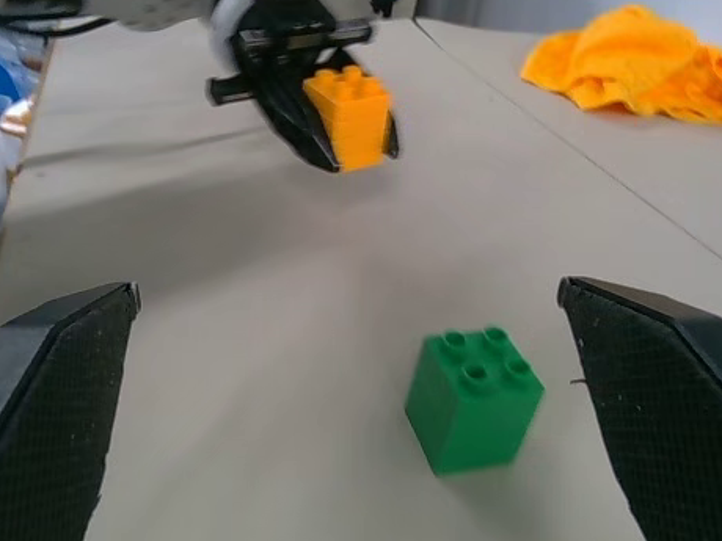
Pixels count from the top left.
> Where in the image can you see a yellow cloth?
[678, 71]
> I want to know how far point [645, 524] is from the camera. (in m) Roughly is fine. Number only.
0.08
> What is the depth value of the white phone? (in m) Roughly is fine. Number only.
white phone not found
